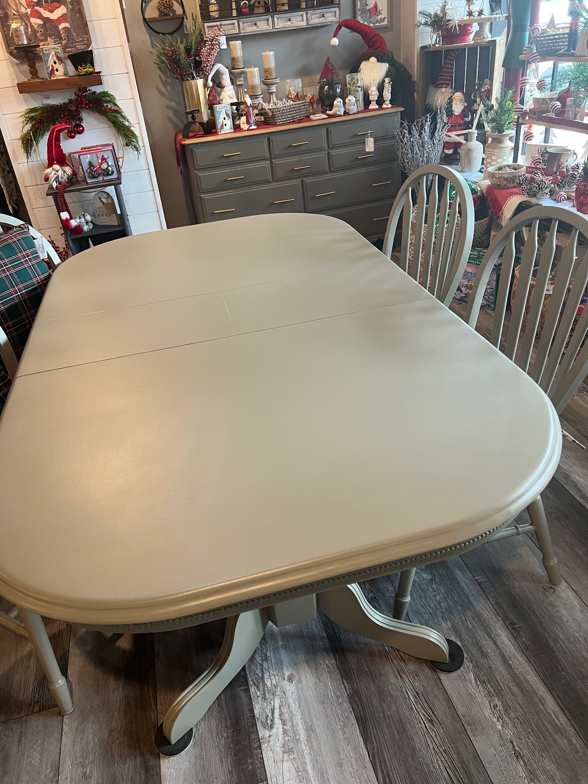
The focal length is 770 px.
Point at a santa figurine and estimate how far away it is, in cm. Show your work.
Position in the image: (60, 175)
Endpoints: (53, 127), (72, 234)
Size in the image = √((72 − 53)² + (234 − 127)²) = 109 px
Physical size ≈ 61.7 cm
Depth = focal length × physical size ÷ size in the image = 770 × 61.7 ÷ 109 = 435.9 cm
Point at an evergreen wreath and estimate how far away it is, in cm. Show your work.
Position in the image: (74, 118)
Endpoints: (23, 123), (125, 115)
Size in the image = √((125 − 23)² + (123 − 115)²) = 102 px
Physical size ≈ 58.7 cm
Depth = focal length × physical size ÷ size in the image = 770 × 58.7 ÷ 102 = 443.1 cm
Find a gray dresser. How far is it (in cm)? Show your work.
Position in the image: (299, 171)
Endpoints: (190, 175), (398, 166)
Size in the image = √((398 − 190)² + (175 − 166)²) = 208 px
Physical size ≈ 133.2 cm
Depth = focal length × physical size ÷ size in the image = 770 × 133.2 ÷ 208 = 493.1 cm
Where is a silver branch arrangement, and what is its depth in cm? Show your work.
Position in the image: (421, 141)
Endpoints: (402, 170), (443, 110)
Size in the image = √((443 − 402)² + (170 − 110)²) = 73 px
Physical size ≈ 45.5 cm
Depth = focal length × physical size ÷ size in the image = 770 × 45.5 ÷ 73 = 479.9 cm
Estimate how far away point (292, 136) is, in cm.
479.5
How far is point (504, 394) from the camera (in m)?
2.348
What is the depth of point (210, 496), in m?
2.184
